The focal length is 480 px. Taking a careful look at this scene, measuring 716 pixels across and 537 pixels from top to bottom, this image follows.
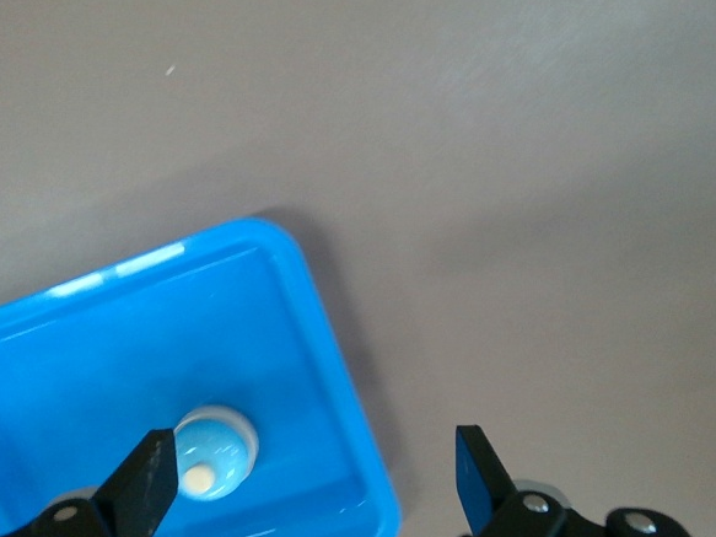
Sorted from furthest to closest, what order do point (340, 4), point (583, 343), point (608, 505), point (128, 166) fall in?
point (608, 505)
point (583, 343)
point (128, 166)
point (340, 4)

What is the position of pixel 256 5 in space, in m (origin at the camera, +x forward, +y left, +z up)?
(0.294, 0.064, 0.166)

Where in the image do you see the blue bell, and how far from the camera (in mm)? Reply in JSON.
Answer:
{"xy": [213, 455], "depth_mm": 323}

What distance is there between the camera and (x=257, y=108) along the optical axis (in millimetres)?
307

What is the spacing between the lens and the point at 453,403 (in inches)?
13.76

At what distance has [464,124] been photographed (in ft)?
1.011

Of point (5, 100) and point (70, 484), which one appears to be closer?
point (5, 100)

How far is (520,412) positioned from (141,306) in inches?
11.18

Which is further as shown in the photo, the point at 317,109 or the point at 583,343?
the point at 583,343

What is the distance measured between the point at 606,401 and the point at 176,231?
0.330 meters

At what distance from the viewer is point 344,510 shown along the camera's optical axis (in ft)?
1.172

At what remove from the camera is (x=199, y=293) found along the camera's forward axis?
1.090ft

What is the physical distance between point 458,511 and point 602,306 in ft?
0.621

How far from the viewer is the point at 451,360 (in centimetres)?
34.2

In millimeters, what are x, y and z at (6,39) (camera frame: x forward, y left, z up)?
(300, 229, 149)

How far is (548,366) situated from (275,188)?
0.229 meters

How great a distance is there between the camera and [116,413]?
1.158 ft

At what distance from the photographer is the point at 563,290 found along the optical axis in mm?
330
